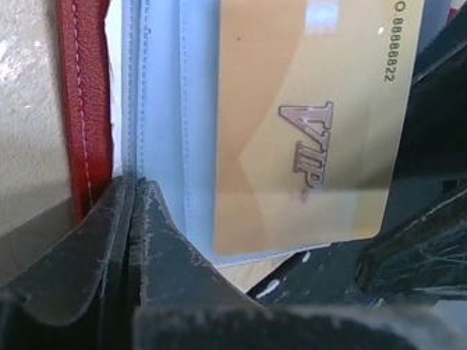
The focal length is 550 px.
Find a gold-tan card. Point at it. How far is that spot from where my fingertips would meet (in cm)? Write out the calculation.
Where the fingertips would meet: at (133, 190), depth ≈ 14.8 cm
Gold-tan card: at (317, 46), depth ≈ 13.8 cm
Forward = object depth - fingertip depth = 13.8 - 14.8 = -1.0 cm
Right of the fingertips ≈ 4.7 cm
Down from the fingertips ≈ -3.8 cm
Straight-line distance = √(forward² + right² + down²) = √((-1.0)² + 4.7² + (-3.8)²) = 6.1 cm
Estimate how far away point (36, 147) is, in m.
0.132
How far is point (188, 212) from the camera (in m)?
0.157
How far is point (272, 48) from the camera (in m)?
0.138
